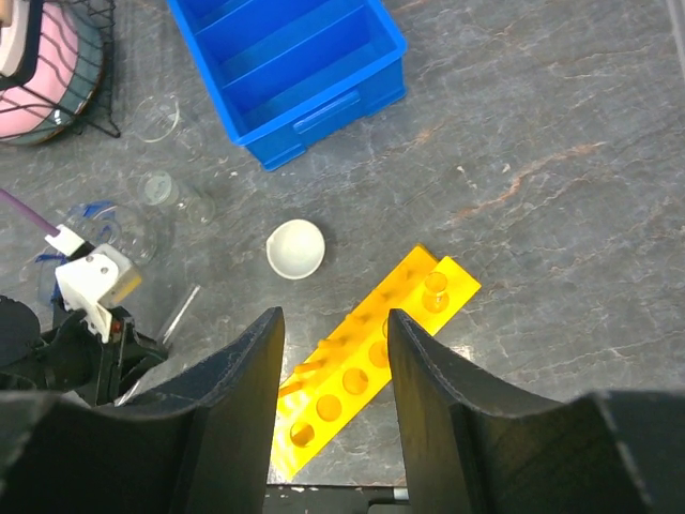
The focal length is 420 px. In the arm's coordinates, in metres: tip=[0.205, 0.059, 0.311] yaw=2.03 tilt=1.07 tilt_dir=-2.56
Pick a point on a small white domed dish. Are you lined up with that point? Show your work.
Small white domed dish: at (295, 246)
Going straight down, the gripper lands at: (400, 331)
Gap right in the picture: about -0.110 m
Gap up in the picture: about 0.093 m
Picture right, in the arm's axes = (cos(yaw), sin(yaw)) = (cos(2.03), sin(2.03)) = (-0.443, 0.896)
Picture up, in the arm's axes = (-sin(yaw), cos(yaw)) = (-0.896, -0.443)
Move = gap right * picture right + gap up * picture up = -0.110 * (-0.443, 0.896) + 0.093 * (-0.896, -0.443) = (-0.035, -0.140) m
Target = tip + move = (0.205, 0.059) + (-0.035, -0.140) = (0.170, -0.081) m
Length of the move = sqrt((-0.035)^2 + (-0.140)^2) = 0.144 m
Lined up (within 0.02 m)? 0.144 >= 0.02, so no
